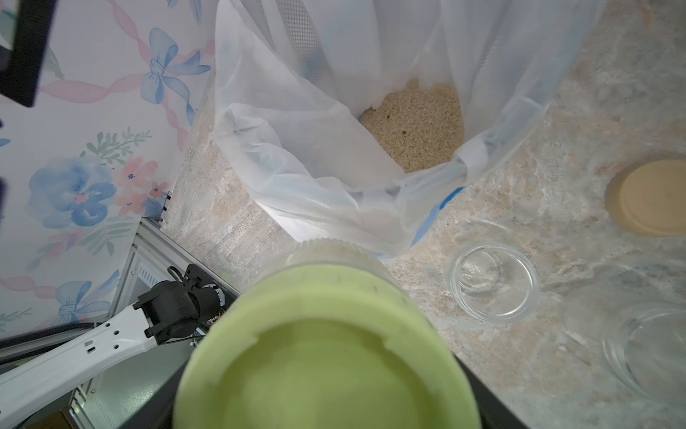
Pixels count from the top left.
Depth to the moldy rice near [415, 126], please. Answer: 0.364 metres
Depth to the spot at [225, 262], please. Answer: 0.523 metres
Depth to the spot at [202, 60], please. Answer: 0.619 metres
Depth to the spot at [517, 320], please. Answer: 0.332 metres
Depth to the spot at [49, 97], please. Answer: 0.417 metres
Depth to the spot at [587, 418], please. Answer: 0.302 metres
